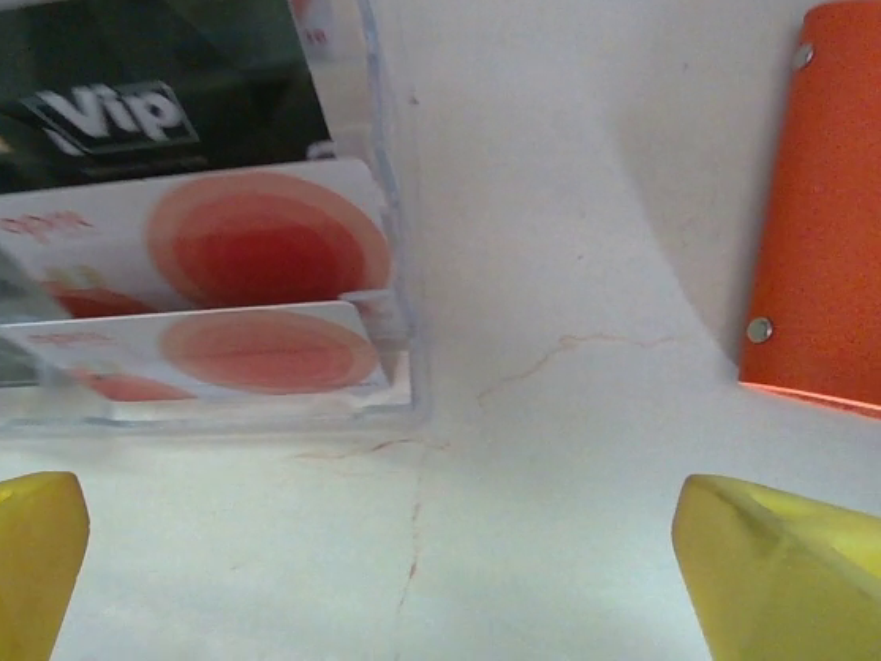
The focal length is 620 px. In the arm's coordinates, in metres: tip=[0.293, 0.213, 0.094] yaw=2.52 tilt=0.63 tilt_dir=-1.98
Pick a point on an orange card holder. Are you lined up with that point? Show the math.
Orange card holder: at (818, 204)
Where the gripper would land if lowered vertically: (422, 445)
Offset right in the image ≈ 0.101 m
Offset up in the image ≈ 0.062 m
Image right, in the arm's axes = (cos(yaw), sin(yaw)) = (cos(2.52), sin(2.52)) = (-0.813, 0.582)
Image up, in the arm's axes = (-sin(yaw), cos(yaw)) = (-0.582, -0.813)
Move = offset right × image right + offset up × image up = 0.101 × (-0.813, 0.582) + 0.062 × (-0.582, -0.813) = (-0.118, 0.008) m
New position = tip + move = (0.293, 0.213) + (-0.118, 0.008) = (0.175, 0.221) m
Length of the move = √((-0.118)² + 0.008²) = 0.118 m
Lined up (within 0.02 m)? 0.118 ≥ 0.02, so no
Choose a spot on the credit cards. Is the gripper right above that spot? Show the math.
Credit cards: at (233, 244)
Where the gripper would land if lowered vertically: (422, 445)
Offset right in the image ≈ -0.036 m
Offset up in the image ≈ 0.047 m
Image right, in the arm's axes = (cos(yaw), sin(yaw)) = (cos(2.52), sin(2.52)) = (-0.813, 0.582)
Image up, in the arm's axes = (-sin(yaw), cos(yaw)) = (-0.582, -0.813)
Move = offset right × image right + offset up × image up = -0.036 × (-0.813, 0.582) + 0.047 × (-0.582, -0.813) = (0.002, -0.059) m
New position = tip + move = (0.293, 0.213) + (0.002, -0.059) = (0.295, 0.154) m
Length of the move = √(0.002² + (-0.059)²) = 0.059 m
Lined up (within 0.02 m)? 0.059 ≥ 0.02, so no
